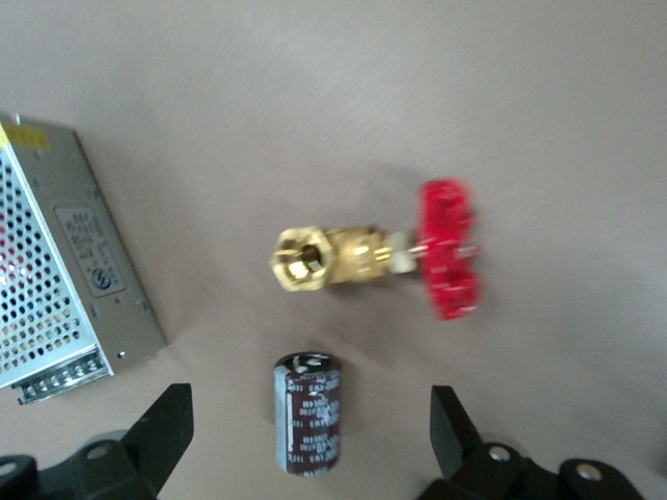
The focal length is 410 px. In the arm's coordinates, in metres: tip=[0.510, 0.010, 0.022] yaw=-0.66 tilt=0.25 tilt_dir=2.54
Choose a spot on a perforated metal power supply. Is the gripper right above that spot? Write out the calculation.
Perforated metal power supply: pixel (57, 281)
Where the gripper would land: (319, 395)
Gap right in the image ≈ -0.118 m
Gap up in the image ≈ 0.050 m
Image right, in the arm's axes = (cos(yaw), sin(yaw)) = (cos(-0.66), sin(-0.66)) = (0.790, -0.613)
Image up, in the arm's axes = (-sin(yaw), cos(yaw)) = (0.613, 0.790)
Move = gap right × image right + gap up × image up = -0.118 × (0.790, -0.613) + 0.050 × (0.613, 0.790) = (-0.063, 0.112) m
Goal = tip + move = (0.510, 0.010) + (-0.063, 0.112) = (0.447, 0.122) m
Distance to move = √((-0.063)² + 0.112²) = 0.129 m
Lined up (within 0.02 m)? 0.129 ≥ 0.02, so no
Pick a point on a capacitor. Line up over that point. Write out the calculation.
Capacitor: pixel (309, 429)
Where the gripper would land: (319, 395)
Gap right in the image ≈ -0.005 m
Gap up in the image ≈ -0.015 m
Image right, in the arm's axes = (cos(yaw), sin(yaw)) = (cos(-0.66), sin(-0.66)) = (0.790, -0.613)
Image up, in the arm's axes = (-sin(yaw), cos(yaw)) = (0.613, 0.790)
Move = gap right × image right + gap up × image up = -0.005 × (0.790, -0.613) + (-0.015) × (0.613, 0.790) = (-0.013, -0.009) m
Goal = tip + move = (0.510, 0.010) + (-0.013, -0.009) = (0.497, 0.001) m
Distance to move = √((-0.013)² + (-0.009)²) = 0.016 m
Already lined up (within 0.02 m)? 0.016 < 0.02, so yes
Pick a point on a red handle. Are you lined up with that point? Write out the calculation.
Red handle: pixel (446, 250)
Where the gripper would land: (319, 395)
Gap right in the image ≈ 0.053 m
Gap up in the image ≈ 0.066 m
Image right, in the arm's axes = (cos(yaw), sin(yaw)) = (cos(-0.66), sin(-0.66)) = (0.790, -0.613)
Image up, in the arm's axes = (-sin(yaw), cos(yaw)) = (0.613, 0.790)
Move = gap right × image right + gap up × image up = 0.053 × (0.790, -0.613) + 0.066 × (0.613, 0.790) = (0.082, 0.020) m
Goal = tip + move = (0.510, 0.010) + (0.082, 0.020) = (0.592, 0.030) m
Distance to move = √(0.082² + 0.020²) = 0.084 m
Lined up (within 0.02 m)? 0.084 ≥ 0.02, so no
